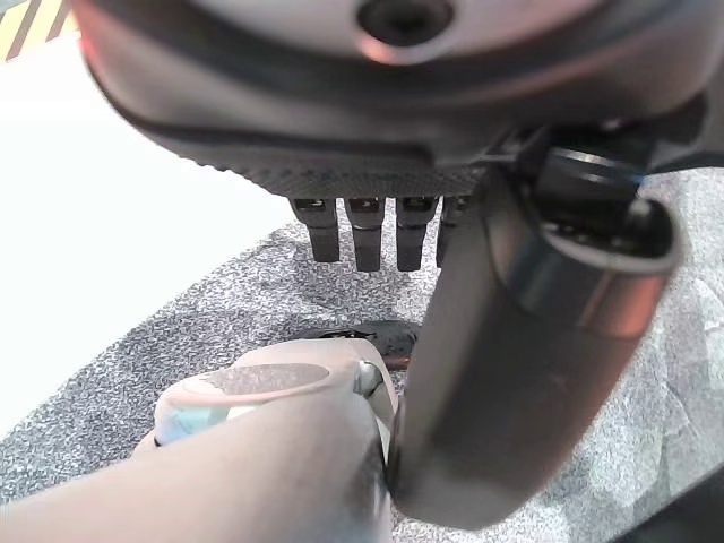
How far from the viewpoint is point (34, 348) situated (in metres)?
0.40

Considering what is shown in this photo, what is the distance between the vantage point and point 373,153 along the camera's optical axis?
66mm

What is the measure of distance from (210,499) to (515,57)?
9.1 centimetres

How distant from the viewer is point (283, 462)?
84 mm

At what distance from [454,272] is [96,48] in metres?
0.07

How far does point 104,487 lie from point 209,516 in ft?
0.06

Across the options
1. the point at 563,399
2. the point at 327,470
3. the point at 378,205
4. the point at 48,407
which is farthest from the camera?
the point at 48,407

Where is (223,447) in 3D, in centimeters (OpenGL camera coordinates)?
(-3.6, -3.9, -8.1)

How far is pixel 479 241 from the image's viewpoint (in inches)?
2.36

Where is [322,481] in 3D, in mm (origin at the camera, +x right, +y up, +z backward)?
(-14, -51, -87)

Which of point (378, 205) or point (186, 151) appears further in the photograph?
point (378, 205)

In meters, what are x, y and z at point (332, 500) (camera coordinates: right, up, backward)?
(-0.011, -0.054, -0.085)

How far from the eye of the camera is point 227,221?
1.462ft

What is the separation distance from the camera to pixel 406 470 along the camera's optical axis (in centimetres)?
8.8

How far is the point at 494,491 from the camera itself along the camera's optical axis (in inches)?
3.15

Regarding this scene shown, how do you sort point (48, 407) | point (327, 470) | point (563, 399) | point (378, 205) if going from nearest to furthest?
point (563, 399) → point (327, 470) → point (378, 205) → point (48, 407)

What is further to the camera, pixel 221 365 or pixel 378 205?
pixel 221 365

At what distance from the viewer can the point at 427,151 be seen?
64 millimetres

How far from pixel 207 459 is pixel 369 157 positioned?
0.07 meters

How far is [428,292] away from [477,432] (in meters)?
0.41

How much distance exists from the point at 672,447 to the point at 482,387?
2.097 feet

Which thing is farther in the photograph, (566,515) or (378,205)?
(566,515)

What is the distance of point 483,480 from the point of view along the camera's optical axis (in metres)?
0.08
